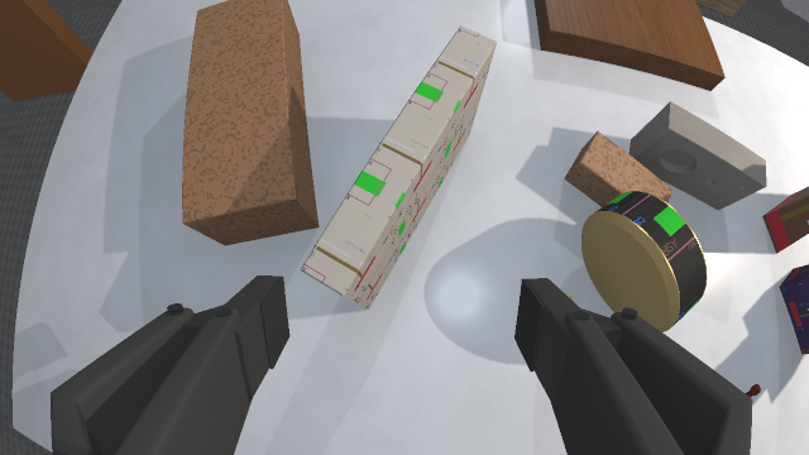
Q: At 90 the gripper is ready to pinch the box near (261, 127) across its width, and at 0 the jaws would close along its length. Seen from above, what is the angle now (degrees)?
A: 79
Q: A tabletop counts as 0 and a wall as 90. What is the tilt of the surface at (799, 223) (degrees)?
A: 90
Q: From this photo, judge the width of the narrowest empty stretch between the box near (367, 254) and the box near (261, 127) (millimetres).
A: 36
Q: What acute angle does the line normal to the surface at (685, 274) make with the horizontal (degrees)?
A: 72
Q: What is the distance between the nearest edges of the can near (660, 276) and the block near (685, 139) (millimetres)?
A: 54
